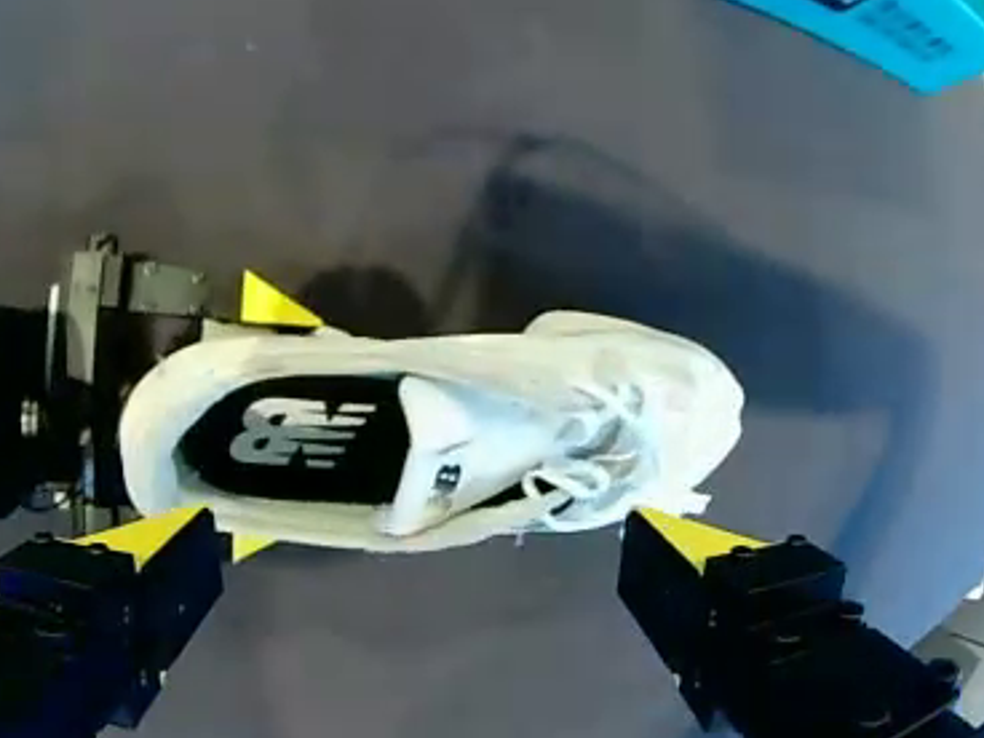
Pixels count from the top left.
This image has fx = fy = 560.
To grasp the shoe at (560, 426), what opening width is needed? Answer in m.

0.072m

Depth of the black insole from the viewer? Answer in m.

0.230m

